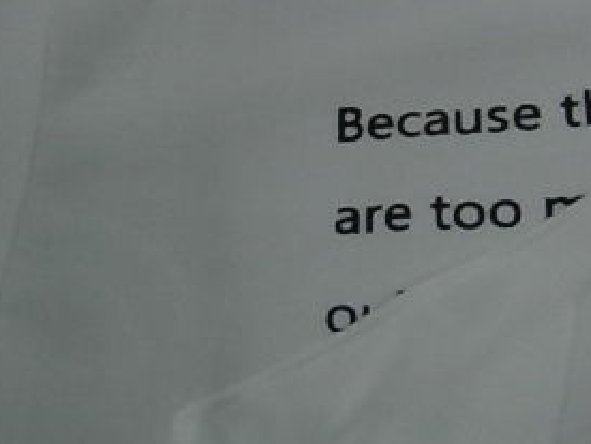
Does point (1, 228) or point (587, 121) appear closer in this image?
point (587, 121)

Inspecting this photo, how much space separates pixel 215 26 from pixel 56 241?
0.07m

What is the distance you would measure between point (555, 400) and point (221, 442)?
6.8 cm

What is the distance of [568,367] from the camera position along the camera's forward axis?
196 millimetres

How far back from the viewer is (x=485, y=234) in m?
0.21

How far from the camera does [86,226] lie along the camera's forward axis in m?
0.23

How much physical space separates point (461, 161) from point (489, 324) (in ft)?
0.12

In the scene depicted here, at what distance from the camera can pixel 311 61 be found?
0.780ft

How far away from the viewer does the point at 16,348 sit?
0.741ft

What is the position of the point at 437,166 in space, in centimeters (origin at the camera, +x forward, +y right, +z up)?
(22.0, 3.2, 1.2)

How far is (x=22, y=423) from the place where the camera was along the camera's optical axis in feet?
0.71

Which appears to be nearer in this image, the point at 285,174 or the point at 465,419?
the point at 465,419

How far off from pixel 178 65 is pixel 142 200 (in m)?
0.04

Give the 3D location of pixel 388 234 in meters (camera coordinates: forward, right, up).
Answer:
(0.216, 0.020, -0.003)

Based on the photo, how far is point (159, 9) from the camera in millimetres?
254

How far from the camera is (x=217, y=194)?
230 mm

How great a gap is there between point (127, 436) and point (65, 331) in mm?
30

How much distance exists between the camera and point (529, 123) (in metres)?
0.22

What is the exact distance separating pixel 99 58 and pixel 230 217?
0.06 metres

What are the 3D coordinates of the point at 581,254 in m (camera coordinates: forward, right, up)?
(0.203, 0.058, -0.007)

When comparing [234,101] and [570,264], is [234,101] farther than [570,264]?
Yes
